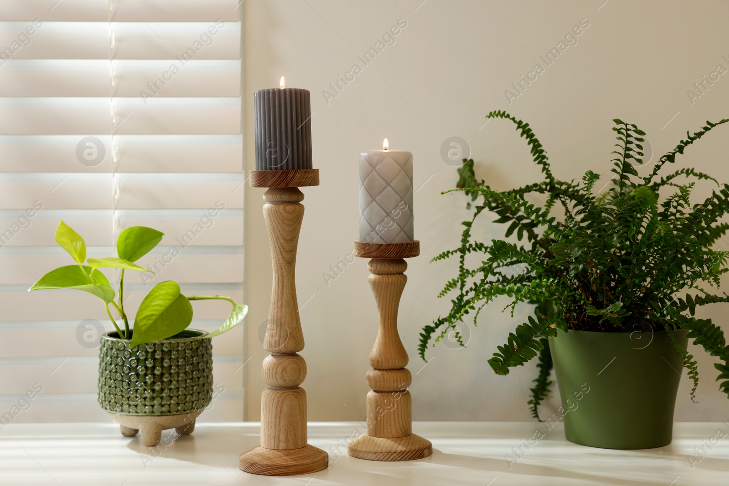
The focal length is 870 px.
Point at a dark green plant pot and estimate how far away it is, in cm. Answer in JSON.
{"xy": [618, 386], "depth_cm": 110.5}
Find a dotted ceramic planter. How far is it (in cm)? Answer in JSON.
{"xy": [155, 375], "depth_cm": 111.9}
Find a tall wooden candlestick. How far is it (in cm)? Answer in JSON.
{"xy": [284, 337], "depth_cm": 104.2}
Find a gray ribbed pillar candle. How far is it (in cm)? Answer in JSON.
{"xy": [282, 129], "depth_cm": 102.5}
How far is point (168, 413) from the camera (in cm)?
112.5
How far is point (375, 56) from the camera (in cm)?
131.4
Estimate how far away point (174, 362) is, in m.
1.127
